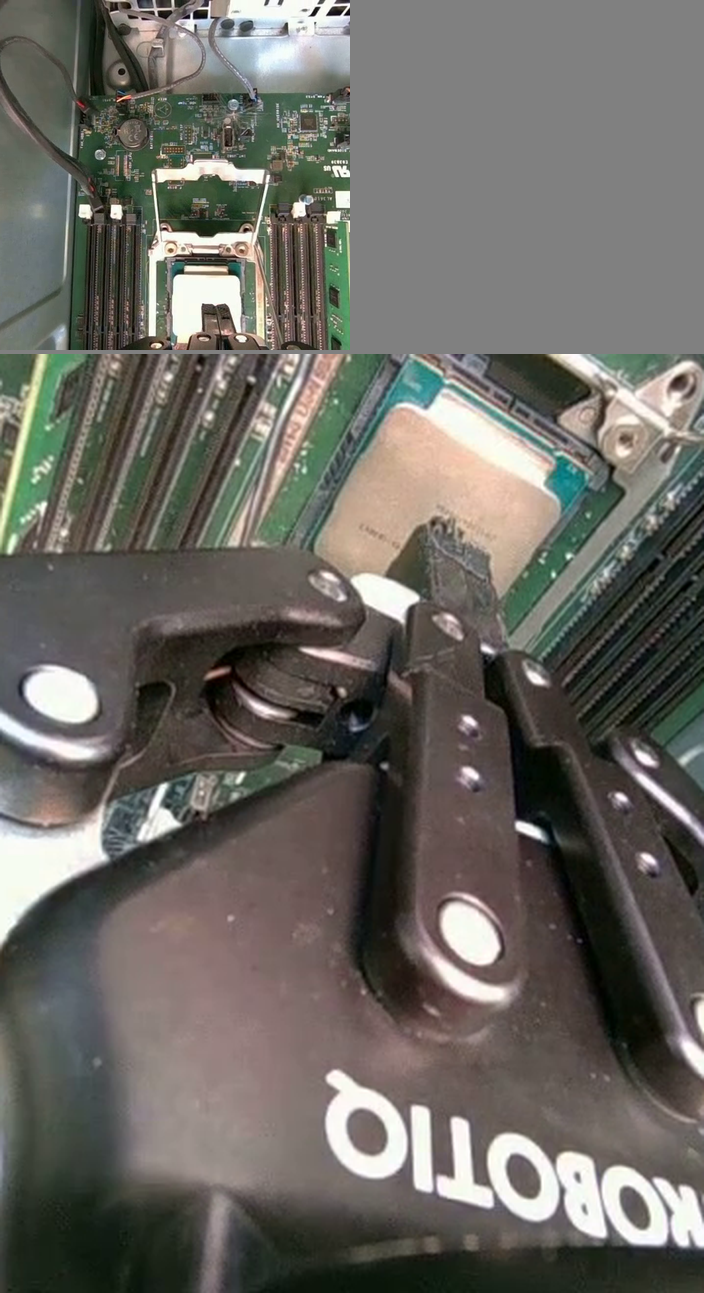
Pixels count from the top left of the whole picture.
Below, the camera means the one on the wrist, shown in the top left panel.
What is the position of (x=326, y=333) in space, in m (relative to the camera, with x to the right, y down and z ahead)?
(0.095, 0.100, 0.179)

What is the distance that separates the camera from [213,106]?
207mm

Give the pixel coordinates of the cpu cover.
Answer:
(210, 173)

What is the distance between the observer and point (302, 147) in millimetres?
199

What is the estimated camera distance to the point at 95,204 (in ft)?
0.592

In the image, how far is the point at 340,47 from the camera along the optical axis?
0.725ft

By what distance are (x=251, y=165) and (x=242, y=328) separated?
106 millimetres

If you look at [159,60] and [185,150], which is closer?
[185,150]

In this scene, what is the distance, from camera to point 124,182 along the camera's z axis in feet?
0.668

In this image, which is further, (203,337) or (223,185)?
(223,185)

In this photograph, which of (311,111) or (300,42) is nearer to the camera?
(311,111)

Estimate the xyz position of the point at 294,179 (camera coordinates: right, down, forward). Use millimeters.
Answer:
(81, 3, 197)

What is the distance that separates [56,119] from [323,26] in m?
0.211

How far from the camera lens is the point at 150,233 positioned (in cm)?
19.8

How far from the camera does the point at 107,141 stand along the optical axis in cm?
20.8

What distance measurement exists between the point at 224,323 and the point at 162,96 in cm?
15.2

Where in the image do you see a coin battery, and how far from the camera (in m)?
[134,133], 0.202 m

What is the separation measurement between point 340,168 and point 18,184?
0.648 feet

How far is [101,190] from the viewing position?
204 mm
